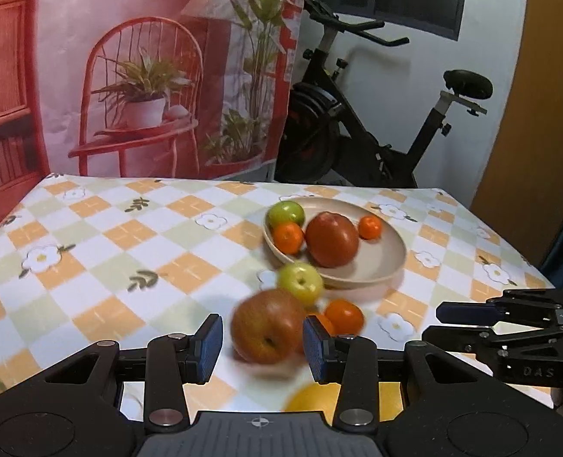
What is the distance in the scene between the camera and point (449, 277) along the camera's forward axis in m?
0.417

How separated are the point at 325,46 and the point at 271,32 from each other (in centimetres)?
29.5

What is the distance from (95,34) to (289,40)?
2.702ft

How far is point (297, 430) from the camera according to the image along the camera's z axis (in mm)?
55

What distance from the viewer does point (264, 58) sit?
1.132m

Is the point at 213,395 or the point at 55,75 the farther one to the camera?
the point at 55,75

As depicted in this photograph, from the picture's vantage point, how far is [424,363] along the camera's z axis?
80mm

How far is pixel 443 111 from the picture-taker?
109.6 cm

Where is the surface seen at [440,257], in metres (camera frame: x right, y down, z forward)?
(0.246, 0.042, 0.457)

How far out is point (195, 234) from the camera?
16.24 inches

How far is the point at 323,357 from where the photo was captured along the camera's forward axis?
0.103 metres

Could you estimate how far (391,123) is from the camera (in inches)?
58.59

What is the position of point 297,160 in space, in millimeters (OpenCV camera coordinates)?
(77, -331, 1549)

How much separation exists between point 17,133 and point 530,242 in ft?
4.690

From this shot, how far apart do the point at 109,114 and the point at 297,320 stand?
780 millimetres

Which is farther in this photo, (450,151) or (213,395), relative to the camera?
(450,151)

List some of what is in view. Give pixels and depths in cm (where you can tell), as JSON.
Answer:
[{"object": "red-brown apple", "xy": [267, 332], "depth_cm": 22.8}, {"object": "beige plate", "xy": [384, 269]}, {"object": "green apple", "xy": [285, 213], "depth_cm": 41.0}, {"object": "printed backdrop", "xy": [129, 62], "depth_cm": 70.9}, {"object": "exercise bike", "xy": [375, 135]}, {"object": "red apple", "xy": [331, 239], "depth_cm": 36.5}]

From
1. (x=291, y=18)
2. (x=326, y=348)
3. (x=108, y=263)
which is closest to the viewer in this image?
(x=326, y=348)
